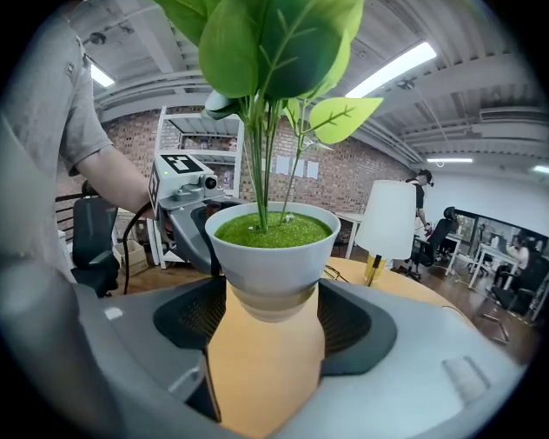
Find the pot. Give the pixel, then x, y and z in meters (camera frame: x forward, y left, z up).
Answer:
[271,253], at (0.059, 0.001, -0.015)

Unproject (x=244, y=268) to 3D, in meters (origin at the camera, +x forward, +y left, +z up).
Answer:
(0.064, 0.015, -0.025)

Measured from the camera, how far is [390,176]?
272.5 centimetres

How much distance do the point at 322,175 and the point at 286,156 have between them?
2.542 feet

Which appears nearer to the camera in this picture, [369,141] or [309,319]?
[309,319]

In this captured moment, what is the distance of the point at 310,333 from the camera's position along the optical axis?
0.872 feet

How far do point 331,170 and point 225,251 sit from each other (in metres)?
2.699

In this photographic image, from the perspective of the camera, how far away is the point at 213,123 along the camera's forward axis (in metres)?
1.350

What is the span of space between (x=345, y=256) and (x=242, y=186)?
2150mm

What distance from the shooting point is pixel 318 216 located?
10.9 cm

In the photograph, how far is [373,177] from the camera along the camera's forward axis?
8.469ft

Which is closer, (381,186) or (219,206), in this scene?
(219,206)

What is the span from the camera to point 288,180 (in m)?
2.199

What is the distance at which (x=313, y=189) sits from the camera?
2.335 meters

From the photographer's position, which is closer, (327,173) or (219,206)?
(219,206)

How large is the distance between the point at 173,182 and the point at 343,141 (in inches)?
118.54

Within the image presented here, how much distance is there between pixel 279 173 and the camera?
2.136 meters

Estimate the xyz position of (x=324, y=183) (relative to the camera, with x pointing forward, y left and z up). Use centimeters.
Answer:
(235.9, -94.9, 67.3)
